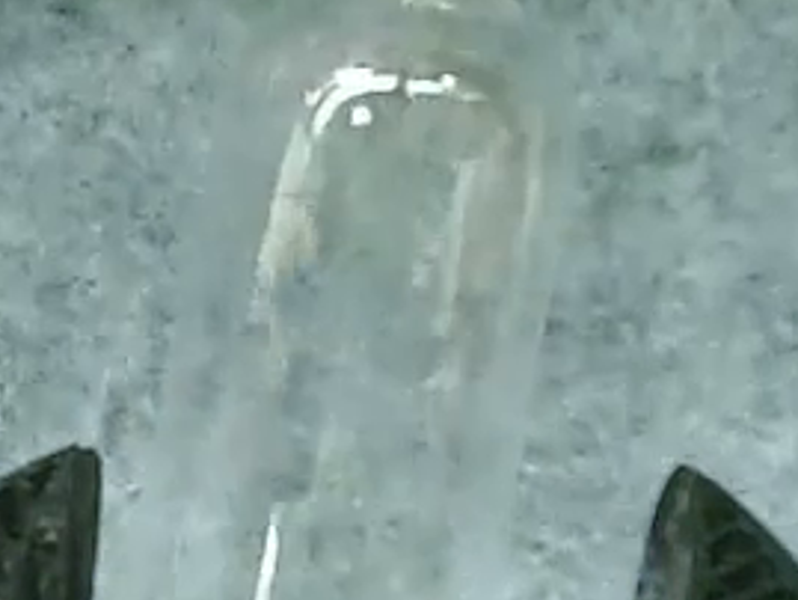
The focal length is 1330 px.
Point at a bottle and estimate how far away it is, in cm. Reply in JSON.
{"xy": [363, 292], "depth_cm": 17.6}
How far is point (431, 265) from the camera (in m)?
0.174
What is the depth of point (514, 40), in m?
0.173
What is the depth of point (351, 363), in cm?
17.6
